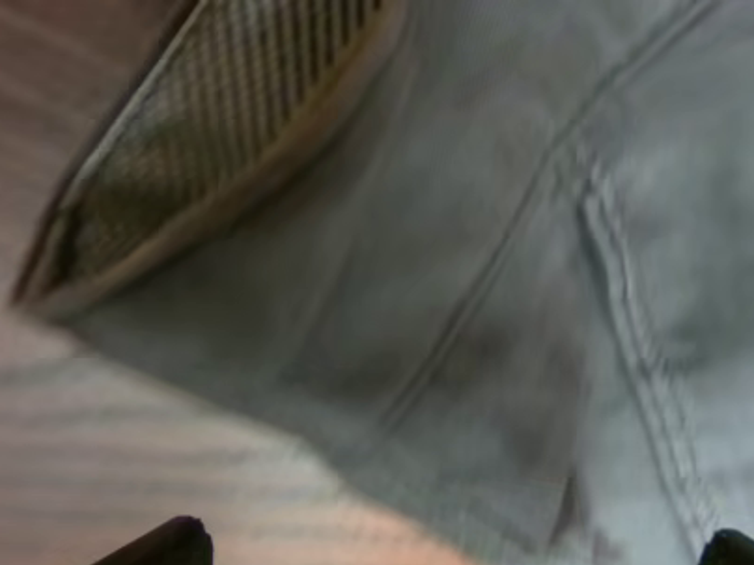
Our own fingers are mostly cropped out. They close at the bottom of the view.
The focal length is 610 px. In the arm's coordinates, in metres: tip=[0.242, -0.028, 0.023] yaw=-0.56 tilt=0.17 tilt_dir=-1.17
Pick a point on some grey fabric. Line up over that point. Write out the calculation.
Grey fabric: at (633, 306)
Where the gripper would land: (433, 427)
Offset right in the image ≈ 0.038 m
Offset up in the image ≈ 0.025 m
Image right, in the arm's axes = (cos(yaw), sin(yaw)) = (cos(-0.56), sin(-0.56)) = (0.847, -0.531)
Image up, in the arm's axes = (-sin(yaw), cos(yaw)) = (0.531, 0.847)
Move = offset right * image right + offset up * image up = 0.038 * (0.847, -0.531) + 0.025 * (0.531, 0.847) = (0.045, 0.001) m
Goal = tip + move = (0.242, -0.028) + (0.045, 0.001) = (0.287, -0.027) m
Distance to move = sqrt(0.045^2 + 0.001^2) = 0.045 m
Lined up already (within 0.02 m)? 0.045 >= 0.02, so no
